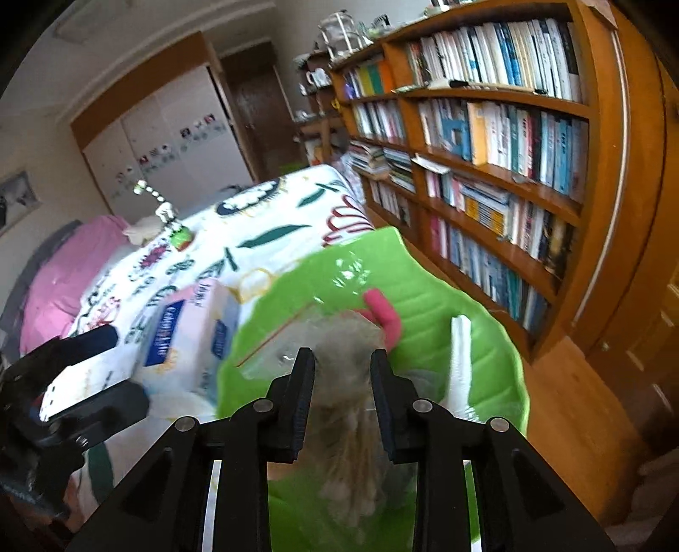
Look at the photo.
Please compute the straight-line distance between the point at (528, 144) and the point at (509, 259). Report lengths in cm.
Best guess: 37.4 cm.
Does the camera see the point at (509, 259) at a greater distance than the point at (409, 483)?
yes
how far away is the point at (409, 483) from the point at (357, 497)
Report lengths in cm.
About 3.0 cm.
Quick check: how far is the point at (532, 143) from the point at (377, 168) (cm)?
About 102.1 cm, straight-line.
